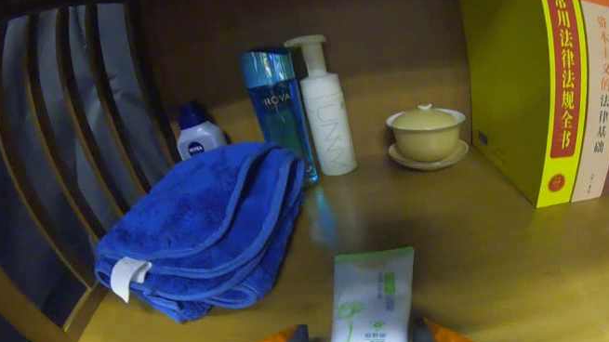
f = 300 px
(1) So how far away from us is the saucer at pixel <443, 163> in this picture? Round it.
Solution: around 28 cm
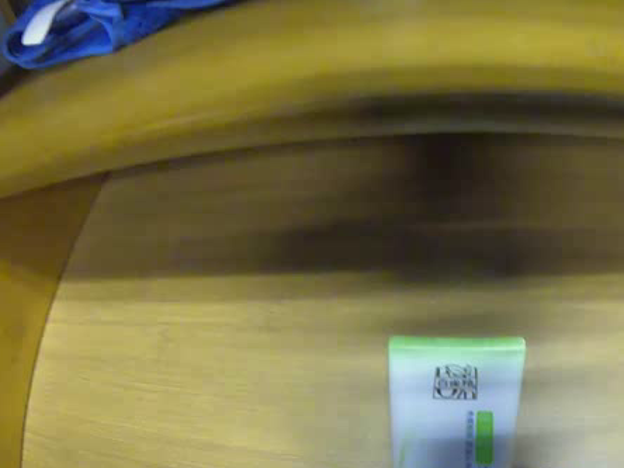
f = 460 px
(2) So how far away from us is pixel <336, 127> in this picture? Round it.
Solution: around 11 cm
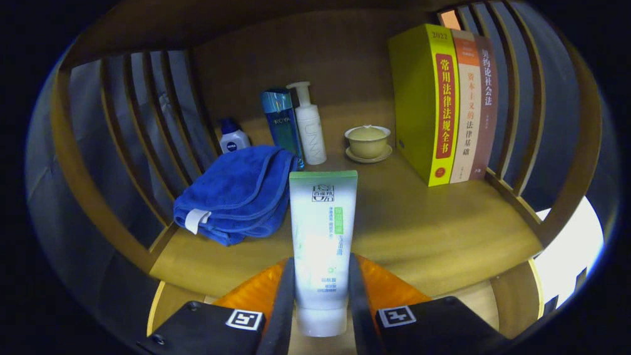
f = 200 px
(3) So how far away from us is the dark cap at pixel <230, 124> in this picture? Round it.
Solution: around 38 cm
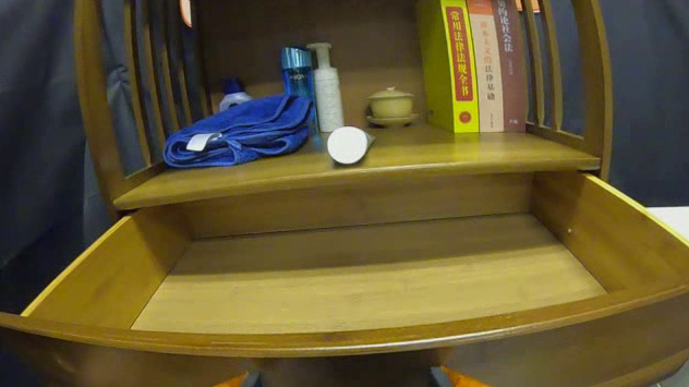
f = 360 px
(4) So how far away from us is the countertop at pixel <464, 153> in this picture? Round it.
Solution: around 36 cm
